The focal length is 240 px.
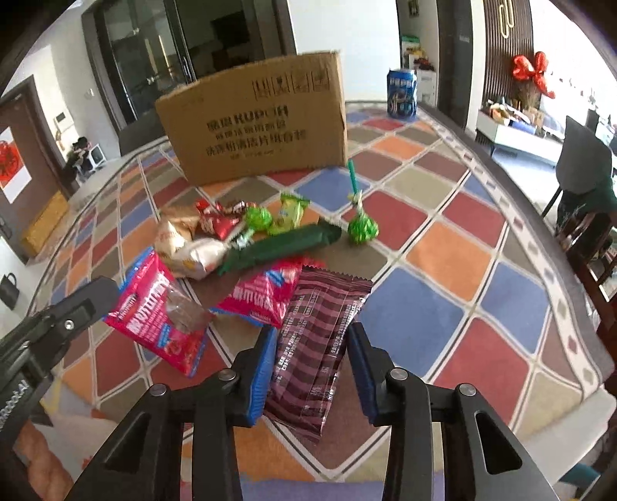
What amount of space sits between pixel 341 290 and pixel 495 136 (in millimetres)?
2383

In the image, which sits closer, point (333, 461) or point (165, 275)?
point (333, 461)

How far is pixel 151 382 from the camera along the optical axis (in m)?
0.143

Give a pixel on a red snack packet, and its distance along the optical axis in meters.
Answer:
(154,308), 0.125 meters

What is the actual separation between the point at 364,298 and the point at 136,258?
10.84 inches

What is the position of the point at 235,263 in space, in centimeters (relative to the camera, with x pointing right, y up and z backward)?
(-6.2, 0.1, -18.8)

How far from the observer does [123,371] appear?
5.87 inches

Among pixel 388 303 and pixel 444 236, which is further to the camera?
pixel 444 236

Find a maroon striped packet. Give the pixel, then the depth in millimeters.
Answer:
(316, 335), 113 millimeters

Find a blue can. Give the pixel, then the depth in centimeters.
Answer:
(402, 93), 34.8 centimeters

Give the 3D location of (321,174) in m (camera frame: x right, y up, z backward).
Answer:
(0.011, 0.113, -0.281)

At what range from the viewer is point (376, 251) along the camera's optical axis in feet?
0.640

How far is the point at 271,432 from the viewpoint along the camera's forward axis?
113 mm

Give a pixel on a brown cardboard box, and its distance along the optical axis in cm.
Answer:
(262,127), 24.0 cm

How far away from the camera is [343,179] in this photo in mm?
269

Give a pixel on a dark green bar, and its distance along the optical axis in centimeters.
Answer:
(278,247), 17.5 centimeters

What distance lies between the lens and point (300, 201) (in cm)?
22.1

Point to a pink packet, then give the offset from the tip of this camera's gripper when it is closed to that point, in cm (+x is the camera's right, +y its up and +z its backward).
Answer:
(266,293), offset (-3.0, 1.9, -1.9)

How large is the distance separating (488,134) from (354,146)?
2.247 metres

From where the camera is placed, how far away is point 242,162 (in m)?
0.281

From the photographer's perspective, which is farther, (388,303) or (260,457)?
(388,303)

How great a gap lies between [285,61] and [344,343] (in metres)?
0.255

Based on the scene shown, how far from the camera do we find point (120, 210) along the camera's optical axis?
0.340 metres
